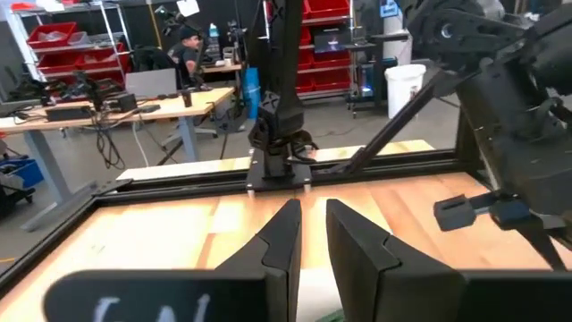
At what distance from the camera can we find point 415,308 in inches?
1.85

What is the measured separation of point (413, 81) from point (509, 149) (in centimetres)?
352.7

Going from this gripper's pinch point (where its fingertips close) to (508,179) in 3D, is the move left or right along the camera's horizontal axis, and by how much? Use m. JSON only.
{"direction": "right", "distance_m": 0.175}

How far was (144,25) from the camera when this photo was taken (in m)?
4.057

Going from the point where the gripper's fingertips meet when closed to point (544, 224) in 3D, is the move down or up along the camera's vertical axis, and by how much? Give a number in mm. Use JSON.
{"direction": "down", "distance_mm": 35}

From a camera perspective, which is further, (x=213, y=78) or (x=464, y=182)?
(x=213, y=78)

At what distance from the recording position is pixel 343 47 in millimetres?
3627

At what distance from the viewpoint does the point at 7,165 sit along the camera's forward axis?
2.571 m

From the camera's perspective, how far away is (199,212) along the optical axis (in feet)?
1.682

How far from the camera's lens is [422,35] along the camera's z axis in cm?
26.5

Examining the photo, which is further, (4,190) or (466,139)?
(4,190)

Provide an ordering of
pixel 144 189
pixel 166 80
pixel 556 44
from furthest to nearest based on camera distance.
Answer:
pixel 166 80 → pixel 144 189 → pixel 556 44

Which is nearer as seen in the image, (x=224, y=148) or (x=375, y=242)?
(x=375, y=242)

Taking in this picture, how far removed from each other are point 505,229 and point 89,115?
2.016m

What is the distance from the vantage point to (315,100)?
13.520 ft

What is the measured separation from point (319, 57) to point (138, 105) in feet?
8.699

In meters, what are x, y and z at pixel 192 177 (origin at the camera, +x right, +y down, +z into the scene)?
(-0.200, 0.029, 0.603)

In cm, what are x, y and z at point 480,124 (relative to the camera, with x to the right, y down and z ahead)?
(17.7, -3.6, 26.5)

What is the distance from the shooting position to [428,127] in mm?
2974

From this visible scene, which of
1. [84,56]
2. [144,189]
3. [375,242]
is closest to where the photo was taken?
[375,242]

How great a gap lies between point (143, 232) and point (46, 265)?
0.443ft

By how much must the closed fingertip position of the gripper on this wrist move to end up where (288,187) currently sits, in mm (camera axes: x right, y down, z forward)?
(-10, 25, 425)

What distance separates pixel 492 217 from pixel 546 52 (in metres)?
0.142

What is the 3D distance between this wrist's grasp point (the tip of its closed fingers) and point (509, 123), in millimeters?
225

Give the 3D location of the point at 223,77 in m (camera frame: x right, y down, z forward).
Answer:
(-0.796, -1.061, 3.561)

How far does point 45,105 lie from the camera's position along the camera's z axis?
86.79 inches

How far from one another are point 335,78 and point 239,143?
1.795 m
